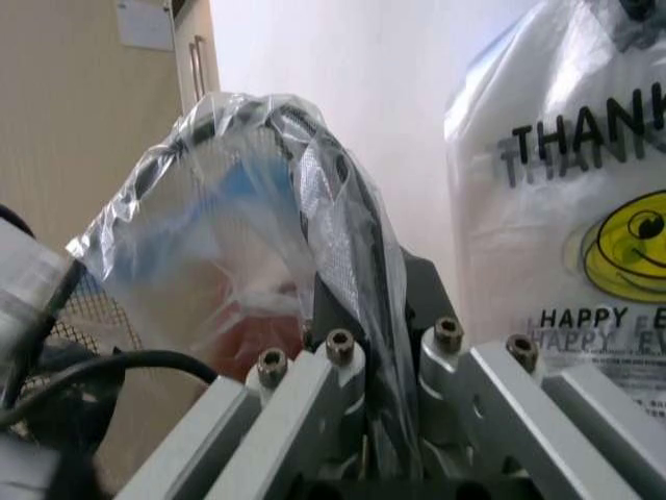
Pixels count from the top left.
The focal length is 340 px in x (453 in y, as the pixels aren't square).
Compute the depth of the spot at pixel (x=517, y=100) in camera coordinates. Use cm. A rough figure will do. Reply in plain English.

The range from the camera to the spot at pixel (x=517, y=100) is 35 cm.

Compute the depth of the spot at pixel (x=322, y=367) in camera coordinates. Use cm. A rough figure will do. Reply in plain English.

The range from the camera to the spot at pixel (x=322, y=367) is 8 cm.

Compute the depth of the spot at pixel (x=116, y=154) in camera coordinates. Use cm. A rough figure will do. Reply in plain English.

The range from the camera to the spot at pixel (x=116, y=154) is 180 cm.

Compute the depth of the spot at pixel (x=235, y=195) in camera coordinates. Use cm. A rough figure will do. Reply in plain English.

The range from the camera to the spot at pixel (x=235, y=195) is 16 cm.

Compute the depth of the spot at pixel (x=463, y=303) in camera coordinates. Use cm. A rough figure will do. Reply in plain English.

The range from the camera to the spot at pixel (x=463, y=303) is 40 cm.

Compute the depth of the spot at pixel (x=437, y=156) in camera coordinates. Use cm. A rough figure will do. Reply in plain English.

The range from the camera to the spot at pixel (x=437, y=156) is 46 cm.

